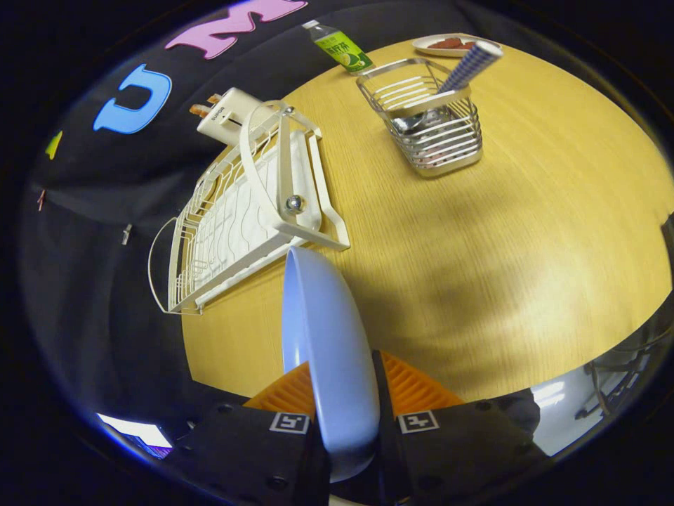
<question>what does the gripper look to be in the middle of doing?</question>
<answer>It seems to be moving a dish to or from the white rack.</answer>
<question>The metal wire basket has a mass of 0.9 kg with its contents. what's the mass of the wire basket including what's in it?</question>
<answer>The basket and its contents have a mass of 0.9 kg.</answer>
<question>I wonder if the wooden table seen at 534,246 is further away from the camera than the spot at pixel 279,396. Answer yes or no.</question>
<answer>yes</answer>
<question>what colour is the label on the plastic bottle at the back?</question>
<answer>The bottle's label is green.</answer>
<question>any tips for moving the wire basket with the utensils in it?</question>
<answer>Keep it upright and lift it gently.</answer>
